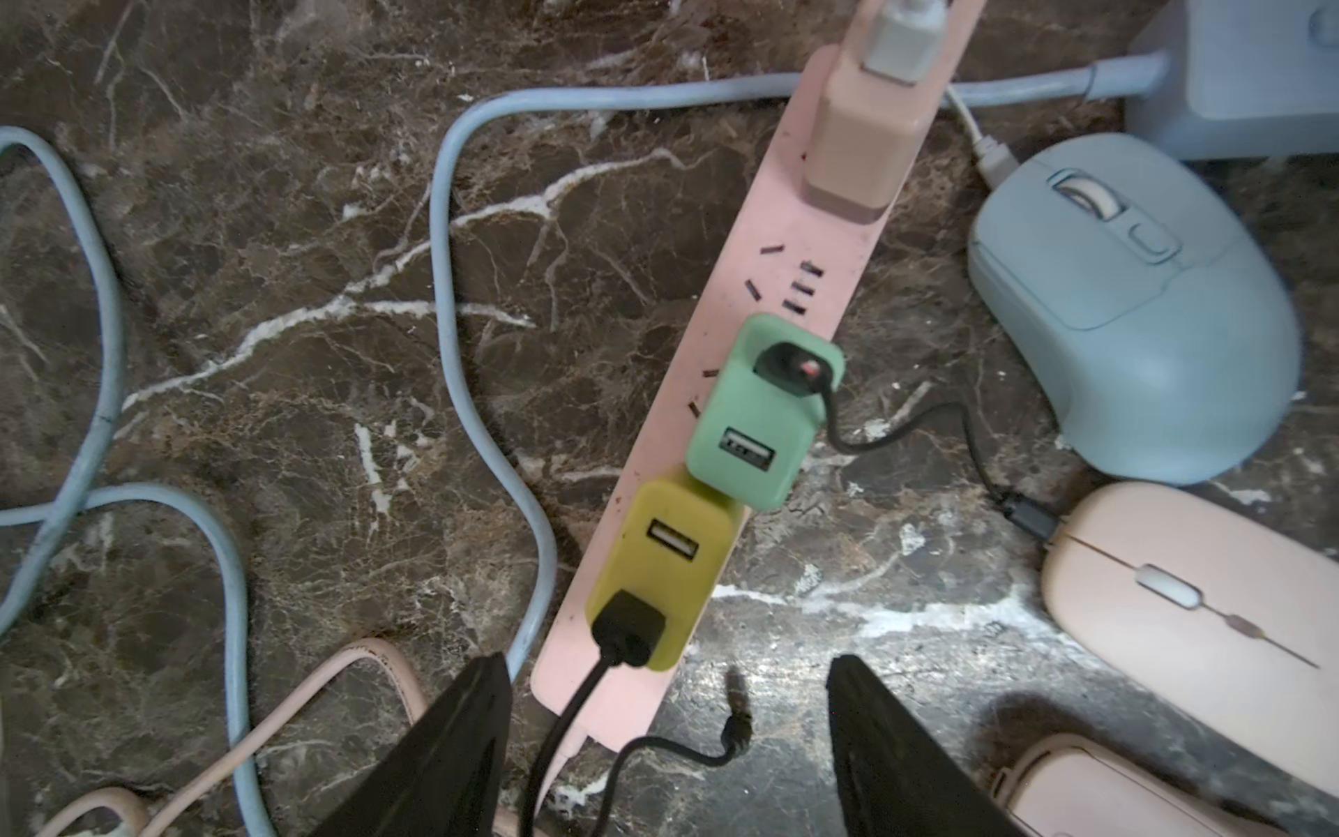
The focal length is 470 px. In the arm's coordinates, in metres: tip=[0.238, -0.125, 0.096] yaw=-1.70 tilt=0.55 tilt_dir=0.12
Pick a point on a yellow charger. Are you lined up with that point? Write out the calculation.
Yellow charger: pixel (681, 524)
Going straight down, the gripper lands at: (673, 652)
Offset right in the picture ≈ 0.002 m
Offset up in the picture ≈ 0.028 m
Picture right, in the arm's axes = (cos(yaw), sin(yaw)) = (cos(-1.70), sin(-1.70)) = (-0.129, -0.992)
Picture up, in the arm's axes = (-sin(yaw), cos(yaw)) = (0.992, -0.129)
Move = offset right * picture right + offset up * picture up = 0.002 * (-0.129, -0.992) + 0.028 * (0.992, -0.129) = (0.028, -0.006) m
Goal = tip + move = (0.238, -0.125) + (0.028, -0.006) = (0.266, -0.131) m
Distance to move = sqrt(0.028^2 + (-0.006)^2) = 0.029 m
Lined up (within 0.02 m)? 0.029 >= 0.02, so no
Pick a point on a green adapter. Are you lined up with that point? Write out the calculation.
Green adapter: pixel (760, 420)
Going straight down, the gripper lands at: (673, 652)
Offset right in the picture ≈ 0.021 m
Offset up in the picture ≈ 0.050 m
Picture right, in the arm's axes = (cos(yaw), sin(yaw)) = (cos(-1.70), sin(-1.70)) = (-0.129, -0.992)
Picture up, in the arm's axes = (-sin(yaw), cos(yaw)) = (0.992, -0.129)
Move = offset right * picture right + offset up * picture up = 0.021 * (-0.129, -0.992) + 0.050 * (0.992, -0.129) = (0.047, -0.027) m
Goal = tip + move = (0.238, -0.125) + (0.047, -0.027) = (0.285, -0.152) m
Distance to move = sqrt(0.047^2 + (-0.027)^2) = 0.054 m
Lined up (within 0.02 m)? 0.054 >= 0.02, so no
